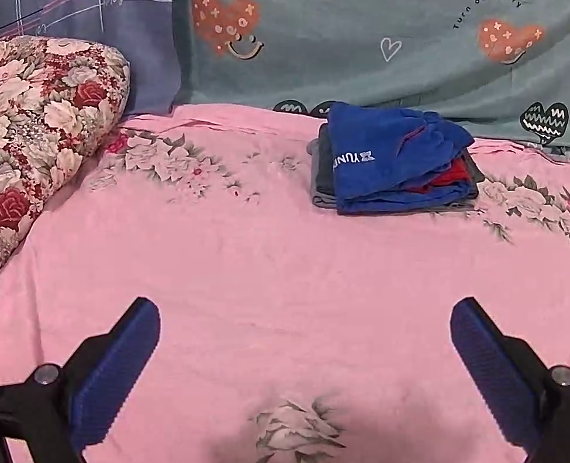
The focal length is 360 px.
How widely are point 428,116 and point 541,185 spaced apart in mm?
291

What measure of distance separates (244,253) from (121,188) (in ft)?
0.808

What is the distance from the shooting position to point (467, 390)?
0.904ft

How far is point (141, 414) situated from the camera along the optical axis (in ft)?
0.842

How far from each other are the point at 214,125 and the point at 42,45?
16.29 inches

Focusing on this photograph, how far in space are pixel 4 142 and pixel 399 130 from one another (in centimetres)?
59.0

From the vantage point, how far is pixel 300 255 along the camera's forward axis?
42.6 cm

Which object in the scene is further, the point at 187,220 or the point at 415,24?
the point at 415,24

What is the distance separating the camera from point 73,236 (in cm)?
42.8

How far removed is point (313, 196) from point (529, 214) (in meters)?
0.364

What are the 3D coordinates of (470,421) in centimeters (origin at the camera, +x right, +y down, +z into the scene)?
(15.5, 16.9, 24.9)

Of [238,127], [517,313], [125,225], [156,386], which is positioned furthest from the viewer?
[238,127]

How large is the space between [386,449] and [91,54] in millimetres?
752

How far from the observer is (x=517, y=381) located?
0.067 meters

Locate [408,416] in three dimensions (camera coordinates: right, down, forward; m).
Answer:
(0.100, 0.158, 0.261)

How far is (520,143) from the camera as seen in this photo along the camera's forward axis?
0.659 m

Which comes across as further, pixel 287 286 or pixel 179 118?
pixel 179 118

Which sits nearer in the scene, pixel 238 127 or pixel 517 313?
pixel 517 313

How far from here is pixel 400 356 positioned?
312mm

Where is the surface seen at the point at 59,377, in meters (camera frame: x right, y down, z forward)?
(-0.053, 0.036, 0.068)

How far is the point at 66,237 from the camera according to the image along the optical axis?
16.75 inches

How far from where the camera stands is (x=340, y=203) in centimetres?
48.2

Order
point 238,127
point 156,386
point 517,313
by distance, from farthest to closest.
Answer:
point 238,127
point 517,313
point 156,386
